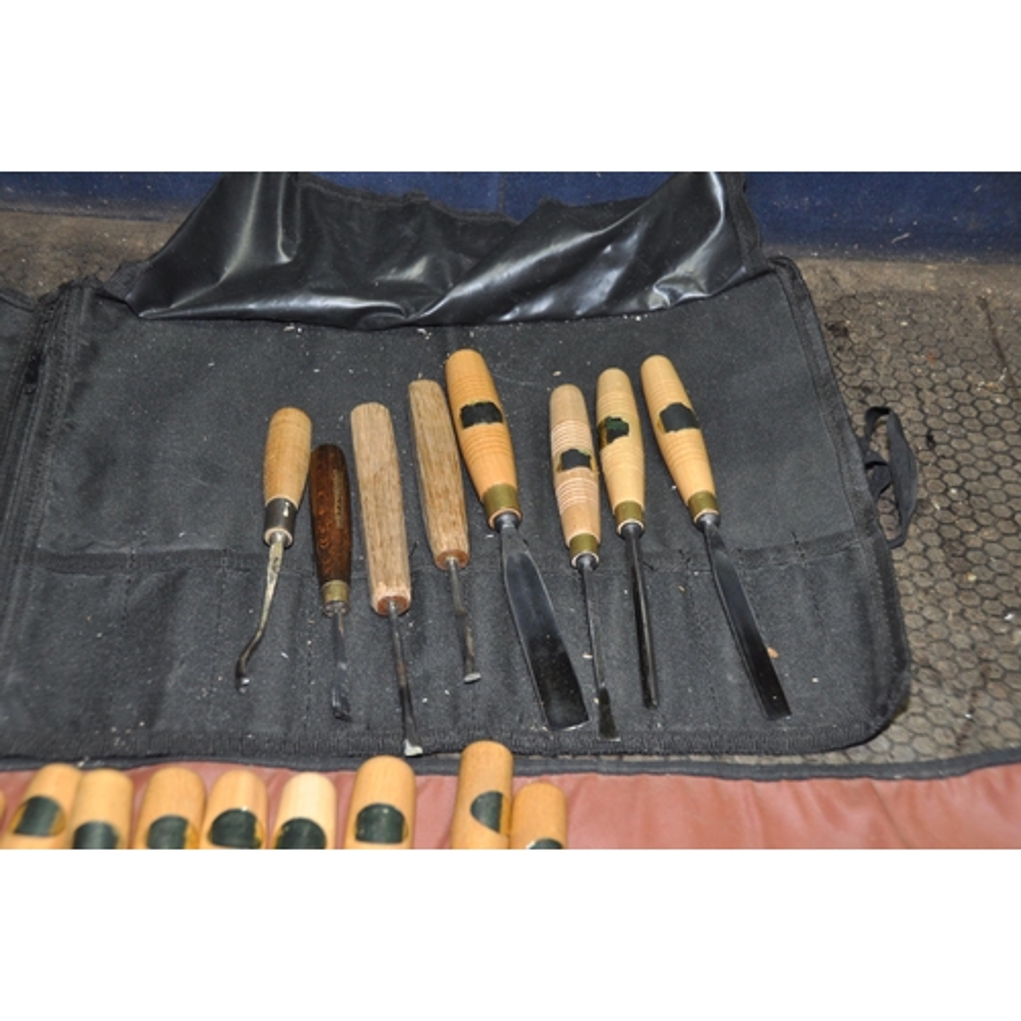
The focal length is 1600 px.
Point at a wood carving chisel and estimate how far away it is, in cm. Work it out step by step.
Position in the image: (507, 521)
Opposite edges: (458, 354), (568, 730)
Apparent span = √((568 − 458)² + (730 − 354)²) = 392 px
Physical span ≈ 24.8 cm
Depth = focal length × physical span / apparent span = 1600 × 24.8 / 392 = 101.2 cm
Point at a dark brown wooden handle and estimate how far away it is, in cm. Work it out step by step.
Position in the image: (331, 521)
Opposite edges: (327, 444), (335, 601)
Apparent span = √((335 − 327)² + (601 − 444)²) = 157 px
Physical span ≈ 9.9 cm
Depth = focal length × physical span / apparent span = 1600 × 9.9 / 157 = 100.9 cm
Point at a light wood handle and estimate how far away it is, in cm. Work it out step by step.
Position in the image: (380, 507)
Opposite edges: (370, 405), (399, 611)
Apparent span = √((399 − 370)² + (611 − 405)²) = 208 px
Physical span ≈ 13.2 cm
Depth = focal length × physical span / apparent span = 1600 × 13.2 / 208 = 101.5 cm
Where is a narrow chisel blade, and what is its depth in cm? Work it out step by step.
Position in the image: (540, 636)
Opposite edges: (505, 521), (570, 727)
Apparent span = √((570 − 505)² + (727 − 521)²) = 216 px
Physical span ≈ 13.0 cm
Depth = focal length × physical span / apparent span = 1600 × 13.0 / 216 = 96.3 cm
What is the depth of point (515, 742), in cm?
94.9
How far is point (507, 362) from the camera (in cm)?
113.8
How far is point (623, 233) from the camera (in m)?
1.160
